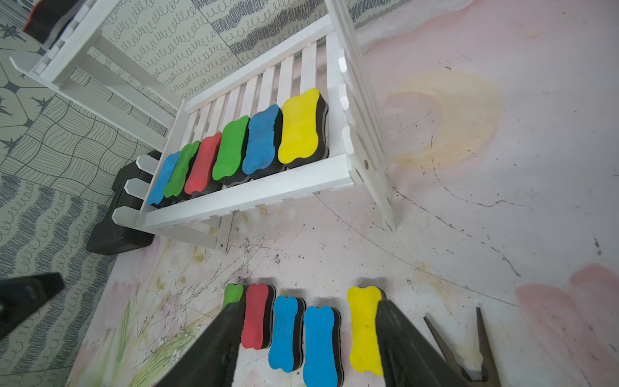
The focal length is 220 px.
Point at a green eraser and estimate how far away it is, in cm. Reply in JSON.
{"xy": [233, 293], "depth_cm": 31.5}
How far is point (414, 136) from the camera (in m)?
0.295
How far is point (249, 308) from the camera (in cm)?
29.4
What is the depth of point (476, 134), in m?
0.257
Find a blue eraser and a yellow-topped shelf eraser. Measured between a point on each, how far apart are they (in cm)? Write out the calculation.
Blue eraser: pixel (284, 352), depth ≈ 24.7 cm
Yellow-topped shelf eraser: pixel (364, 299), depth ≈ 22.8 cm
Offset in the image plane ≈ 10.8 cm
Depth offset = 24.7 - 22.8 = 1.9 cm
Distance = √(offset in the image plane² + depth offset²) = √(10.8² + 1.9²) = 11.0 cm
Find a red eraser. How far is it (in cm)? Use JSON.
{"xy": [261, 293], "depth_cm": 29.4}
